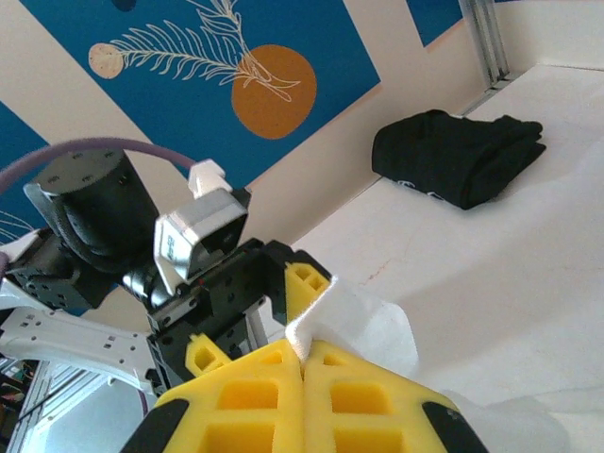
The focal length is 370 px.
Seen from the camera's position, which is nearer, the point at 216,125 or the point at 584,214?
the point at 584,214

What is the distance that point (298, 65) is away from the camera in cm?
65.9

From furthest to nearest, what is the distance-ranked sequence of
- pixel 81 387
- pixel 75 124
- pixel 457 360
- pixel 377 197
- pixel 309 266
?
pixel 81 387 > pixel 377 197 > pixel 75 124 > pixel 457 360 > pixel 309 266

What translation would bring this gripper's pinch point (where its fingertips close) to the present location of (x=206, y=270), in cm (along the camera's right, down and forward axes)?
(-6.2, -0.5, 14.4)

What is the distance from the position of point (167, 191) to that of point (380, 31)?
1.608 feet

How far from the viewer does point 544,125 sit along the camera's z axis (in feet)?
1.92

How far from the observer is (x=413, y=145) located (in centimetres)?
63.5

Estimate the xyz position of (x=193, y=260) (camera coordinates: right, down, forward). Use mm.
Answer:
(-59, 19, 208)

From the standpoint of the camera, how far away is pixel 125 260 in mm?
265

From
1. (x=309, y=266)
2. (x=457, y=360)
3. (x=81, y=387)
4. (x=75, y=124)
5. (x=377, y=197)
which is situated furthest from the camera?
(x=81, y=387)

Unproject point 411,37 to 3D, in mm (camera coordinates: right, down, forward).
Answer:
(214, -362, 705)

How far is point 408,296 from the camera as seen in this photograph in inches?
19.89

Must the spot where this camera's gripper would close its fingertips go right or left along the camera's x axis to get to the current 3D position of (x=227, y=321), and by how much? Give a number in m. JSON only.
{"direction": "left", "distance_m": 0.051}

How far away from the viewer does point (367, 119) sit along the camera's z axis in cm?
74.6

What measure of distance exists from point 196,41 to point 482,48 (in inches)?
22.28

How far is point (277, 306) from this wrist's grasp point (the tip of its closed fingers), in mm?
184

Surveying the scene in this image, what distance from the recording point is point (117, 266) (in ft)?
0.87

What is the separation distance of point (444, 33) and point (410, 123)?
0.670 ft

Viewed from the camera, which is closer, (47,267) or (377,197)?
(47,267)

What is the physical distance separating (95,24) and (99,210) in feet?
1.50

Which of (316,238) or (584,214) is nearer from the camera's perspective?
(584,214)

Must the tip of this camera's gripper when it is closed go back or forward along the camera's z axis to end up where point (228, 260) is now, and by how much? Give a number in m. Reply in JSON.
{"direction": "forward", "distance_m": 0.158}

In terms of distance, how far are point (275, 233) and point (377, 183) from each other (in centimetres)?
23.5

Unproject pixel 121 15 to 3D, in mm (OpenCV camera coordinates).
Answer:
(-266, -314, 546)

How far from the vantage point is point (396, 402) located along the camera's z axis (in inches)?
2.51

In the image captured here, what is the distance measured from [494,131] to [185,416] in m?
0.61

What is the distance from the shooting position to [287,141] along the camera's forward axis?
71.1 centimetres
